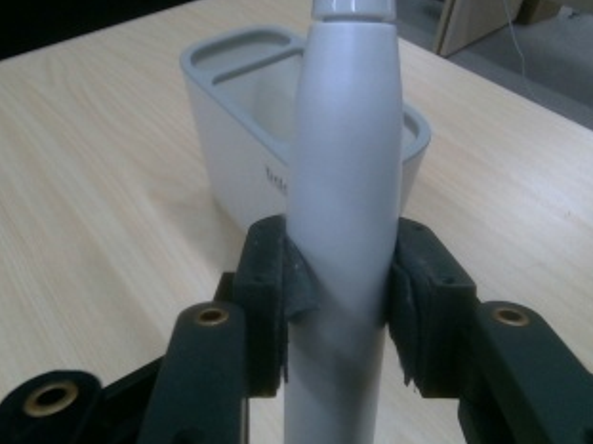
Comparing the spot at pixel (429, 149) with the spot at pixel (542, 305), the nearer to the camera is the spot at pixel (542, 305).
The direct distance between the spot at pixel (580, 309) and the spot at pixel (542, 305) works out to 25 millimetres.
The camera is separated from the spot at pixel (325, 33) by 79 millimetres.
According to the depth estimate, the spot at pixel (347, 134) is 78 millimetres from the camera.
